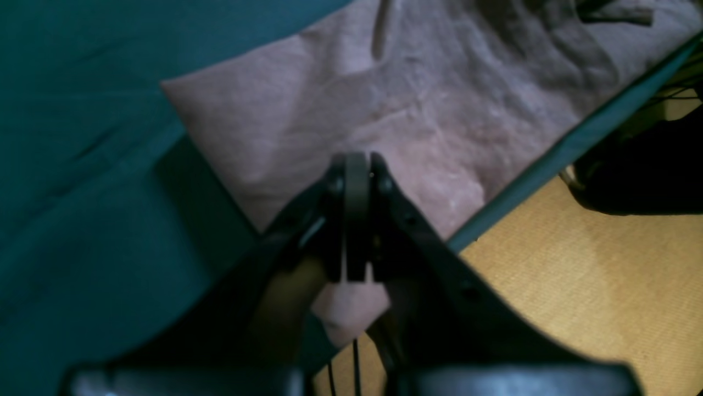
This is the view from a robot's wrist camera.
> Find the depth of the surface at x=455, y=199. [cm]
Depth: 16.8 cm.
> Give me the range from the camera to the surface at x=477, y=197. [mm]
171 mm, roughly.
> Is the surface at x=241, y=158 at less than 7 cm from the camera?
no
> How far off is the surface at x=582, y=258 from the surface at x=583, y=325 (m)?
I'd say 0.218 m.
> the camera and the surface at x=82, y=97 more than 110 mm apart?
yes
